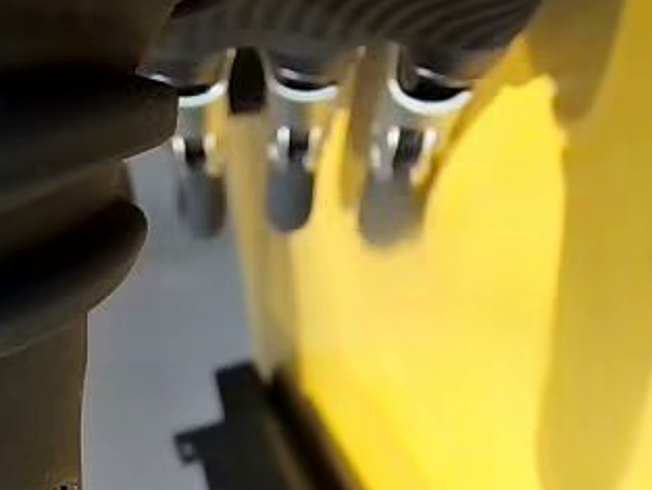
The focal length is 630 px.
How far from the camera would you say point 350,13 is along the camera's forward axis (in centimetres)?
9.6

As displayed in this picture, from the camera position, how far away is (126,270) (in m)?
0.069

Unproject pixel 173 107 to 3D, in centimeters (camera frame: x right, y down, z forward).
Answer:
(-1.8, -1.6, 7.3)

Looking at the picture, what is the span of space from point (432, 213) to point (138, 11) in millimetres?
124

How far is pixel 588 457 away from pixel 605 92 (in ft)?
0.247

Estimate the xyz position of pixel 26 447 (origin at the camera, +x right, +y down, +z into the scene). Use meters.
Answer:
(-0.036, 0.025, 0.070)

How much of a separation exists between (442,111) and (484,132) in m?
0.016

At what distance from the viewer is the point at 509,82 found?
0.144 m

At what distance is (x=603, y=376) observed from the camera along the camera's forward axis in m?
0.136

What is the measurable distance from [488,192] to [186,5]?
0.100 m

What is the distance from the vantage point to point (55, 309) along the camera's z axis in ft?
0.200

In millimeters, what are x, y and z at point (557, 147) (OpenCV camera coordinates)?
(45, -19, 136)

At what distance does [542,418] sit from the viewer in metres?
0.155

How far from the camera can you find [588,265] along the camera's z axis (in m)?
0.134

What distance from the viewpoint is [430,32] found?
106mm

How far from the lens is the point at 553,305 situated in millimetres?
145
